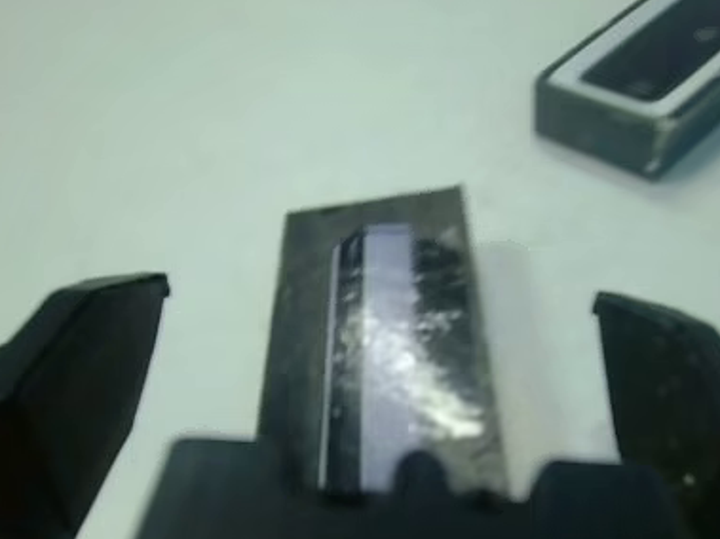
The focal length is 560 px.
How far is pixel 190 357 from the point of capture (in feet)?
0.563

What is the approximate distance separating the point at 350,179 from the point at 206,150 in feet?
0.242

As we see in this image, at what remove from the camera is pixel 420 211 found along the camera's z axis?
15.5 cm

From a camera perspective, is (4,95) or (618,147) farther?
(4,95)

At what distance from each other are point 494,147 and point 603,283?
72mm

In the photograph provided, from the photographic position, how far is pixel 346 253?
0.150 metres

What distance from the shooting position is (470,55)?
25.1 cm

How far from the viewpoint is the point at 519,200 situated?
0.607ft

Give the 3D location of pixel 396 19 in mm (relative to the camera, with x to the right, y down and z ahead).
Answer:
(18, -119, 289)

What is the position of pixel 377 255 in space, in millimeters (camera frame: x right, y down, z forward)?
(4, -4, 146)

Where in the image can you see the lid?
[392, 344]

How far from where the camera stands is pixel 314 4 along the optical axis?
12.65 inches

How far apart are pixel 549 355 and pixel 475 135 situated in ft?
0.329

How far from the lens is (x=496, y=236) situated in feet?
0.579

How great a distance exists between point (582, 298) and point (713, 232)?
4.3 cm

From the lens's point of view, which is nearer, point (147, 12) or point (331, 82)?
point (331, 82)

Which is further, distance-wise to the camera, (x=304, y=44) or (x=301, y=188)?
(x=304, y=44)

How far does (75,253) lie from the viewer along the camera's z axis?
0.728 feet
